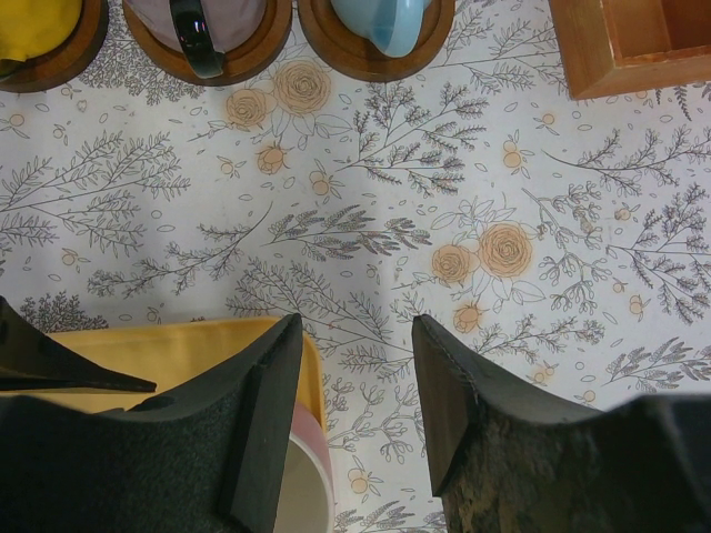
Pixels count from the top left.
<question>How far away from the viewer does the spot at [642, 44] sit? A rough figure will do. Answer in a sentence.</question>
<answer>It's 32cm away.</answer>
<question>how far between the spot at [642, 44] and the spot at [506, 78]
A rough figure will do. Tell me briefly.</question>
<answer>Estimated: 11cm.</answer>
<question>Estimate how far the spot at [216, 97] lies from the spot at [372, 432] in the physical scene. A rough figure will do. Tell me briefly.</question>
<answer>Roughly 25cm in a straight line.</answer>
<question>Tell me how far into the scene the spot at [216, 97] sits, measured from the camera. A rough figure will do. Tell me briefly.</question>
<answer>Around 29cm.</answer>
<question>The spot at [448, 318] — depth? A rough figure will do. Answer in a sentence.</question>
<answer>The depth is 30cm.</answer>
<question>Depth estimate for the spot at [372, 432], please. A rough figure will do. Answer in a sentence.</question>
<answer>The camera is 29cm from the spot at [372, 432].</answer>
